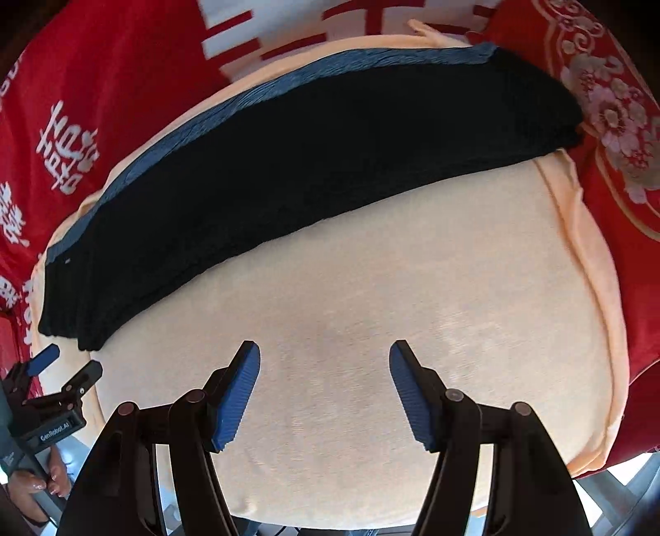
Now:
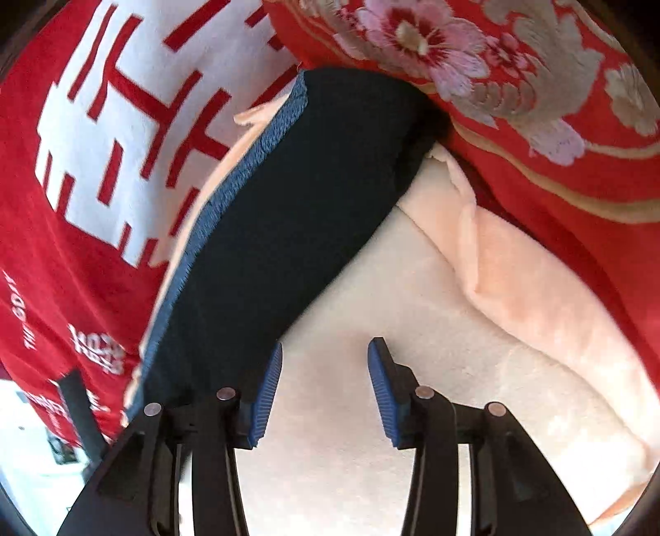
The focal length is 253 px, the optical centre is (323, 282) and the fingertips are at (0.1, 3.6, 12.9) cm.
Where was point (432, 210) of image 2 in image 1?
[556, 179]
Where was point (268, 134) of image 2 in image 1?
[431, 52]
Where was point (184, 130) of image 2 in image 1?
out of view
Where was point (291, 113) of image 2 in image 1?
[465, 57]
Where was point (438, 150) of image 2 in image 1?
[566, 154]
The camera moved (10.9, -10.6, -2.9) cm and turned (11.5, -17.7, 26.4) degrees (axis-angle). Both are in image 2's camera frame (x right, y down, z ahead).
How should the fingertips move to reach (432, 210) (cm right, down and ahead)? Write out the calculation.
Match in image 1: (556, 179)
Lens distortion: too large to triangulate
Depth by eye ≈ 11.7 cm
Right of the camera ≈ 5.6 cm
Down from the camera ≈ -3.7 cm
From the fingertips = (right, down, depth) - fingertips = (5.6, -3.7, 11.7) - (0.1, 3.6, 12.9) = (5.5, -7.3, -1.2) cm
Between the fingers? no
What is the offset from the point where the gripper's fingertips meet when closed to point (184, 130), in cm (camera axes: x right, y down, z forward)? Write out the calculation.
Match in image 1: out of view, so can't triangulate
Depth by eye ≈ 19.3 cm
Right of the camera ≈ -14.0 cm
Down from the camera ≈ -15.3 cm
From the fingertips = (right, down, depth) - fingertips = (-14.0, -15.3, 19.3) - (0.1, 3.6, 12.9) = (-14.1, -18.9, 6.4) cm
Between the fingers? no
